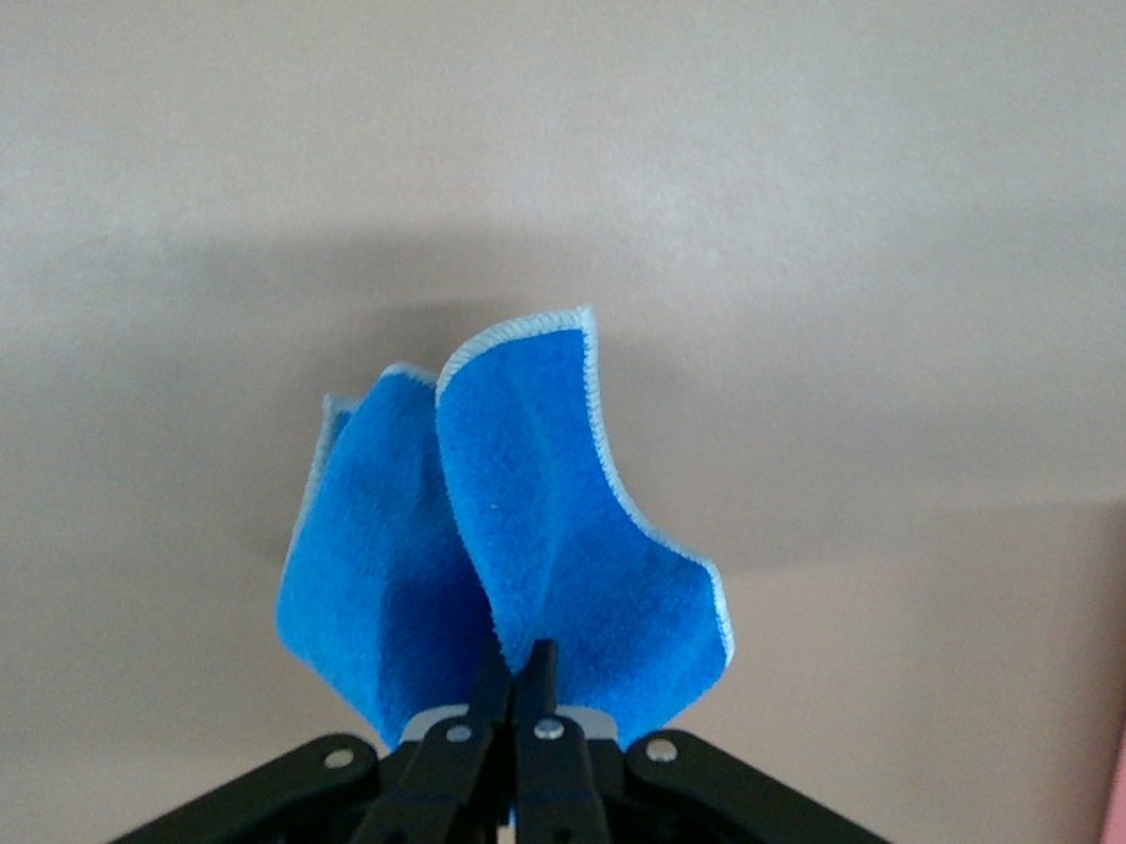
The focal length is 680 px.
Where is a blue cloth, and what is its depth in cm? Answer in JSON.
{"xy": [572, 570], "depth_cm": 15.5}
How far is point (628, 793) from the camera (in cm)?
10.7
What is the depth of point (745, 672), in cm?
37.6
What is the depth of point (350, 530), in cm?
16.0
